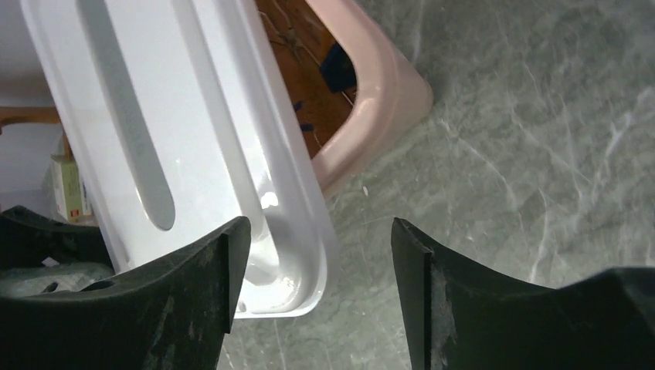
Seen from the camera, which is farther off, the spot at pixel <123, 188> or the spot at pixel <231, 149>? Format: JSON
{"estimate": "spot at pixel <123, 188>"}
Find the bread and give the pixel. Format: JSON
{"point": null}
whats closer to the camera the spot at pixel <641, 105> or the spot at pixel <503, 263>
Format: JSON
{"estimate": "spot at pixel <641, 105>"}
